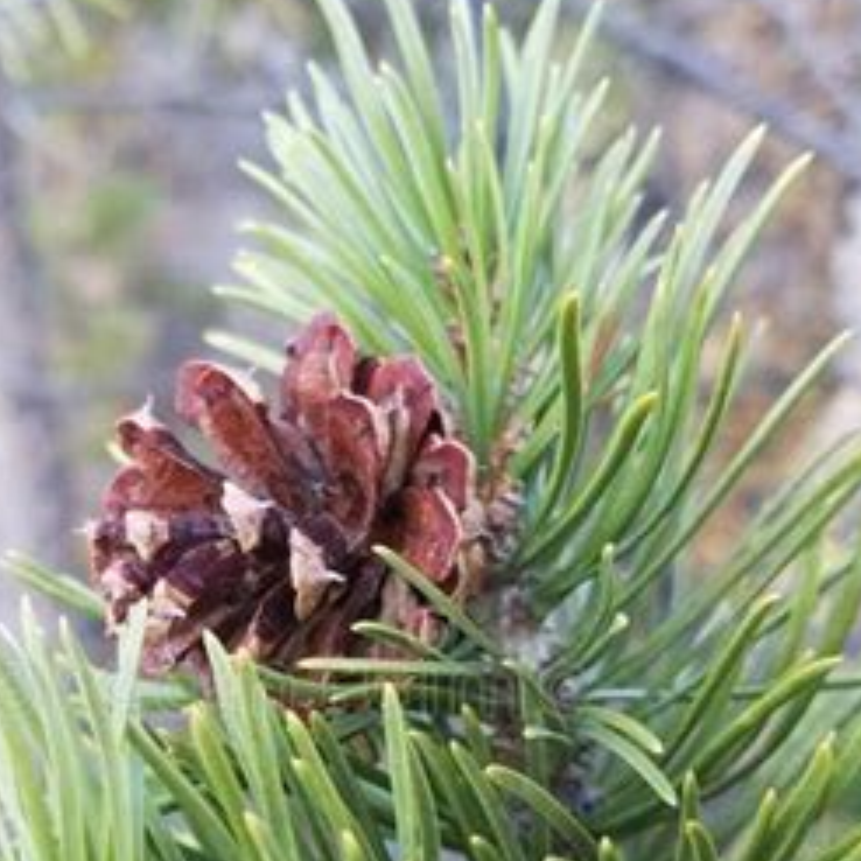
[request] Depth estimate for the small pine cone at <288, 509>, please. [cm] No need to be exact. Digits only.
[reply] 24
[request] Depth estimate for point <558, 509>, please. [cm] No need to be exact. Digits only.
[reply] 25
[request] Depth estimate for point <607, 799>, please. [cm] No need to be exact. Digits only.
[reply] 27
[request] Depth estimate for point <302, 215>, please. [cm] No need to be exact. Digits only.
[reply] 27
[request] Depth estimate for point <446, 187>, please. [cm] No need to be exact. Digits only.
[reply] 27
